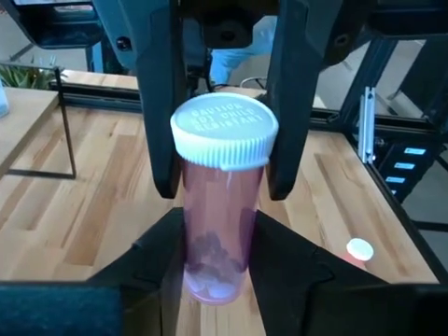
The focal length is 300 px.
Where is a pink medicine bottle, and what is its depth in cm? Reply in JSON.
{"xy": [224, 125], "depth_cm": 7.8}
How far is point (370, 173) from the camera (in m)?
0.570
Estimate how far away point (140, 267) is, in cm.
6.3
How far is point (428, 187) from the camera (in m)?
1.947
